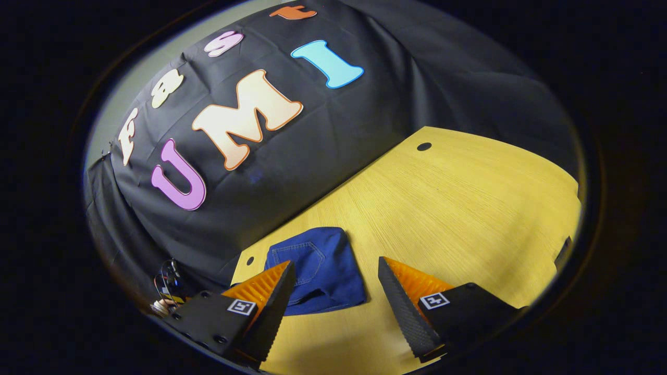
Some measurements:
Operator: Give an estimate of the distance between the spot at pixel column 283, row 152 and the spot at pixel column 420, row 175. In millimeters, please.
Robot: distance from the spot at pixel column 283, row 152 to the spot at pixel column 420, row 175 is roughly 494 mm
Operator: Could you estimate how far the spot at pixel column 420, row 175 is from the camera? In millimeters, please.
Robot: The camera depth at the spot at pixel column 420, row 175 is 459 mm.
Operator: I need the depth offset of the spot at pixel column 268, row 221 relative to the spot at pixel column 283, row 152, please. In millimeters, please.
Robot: Behind the spot at pixel column 283, row 152, at a greater camera distance, sits the spot at pixel column 268, row 221, by 114 mm.
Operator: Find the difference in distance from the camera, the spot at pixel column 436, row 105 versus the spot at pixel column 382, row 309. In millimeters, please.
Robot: Behind the spot at pixel column 382, row 309, at a greater camera distance, sits the spot at pixel column 436, row 105, by 417 mm.
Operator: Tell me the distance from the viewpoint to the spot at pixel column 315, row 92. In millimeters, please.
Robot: The distance between the lens and the spot at pixel column 315, row 92 is 565 mm.
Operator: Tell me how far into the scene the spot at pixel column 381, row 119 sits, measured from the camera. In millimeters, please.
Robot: The camera's distance to the spot at pixel column 381, row 119 comes out to 638 mm.
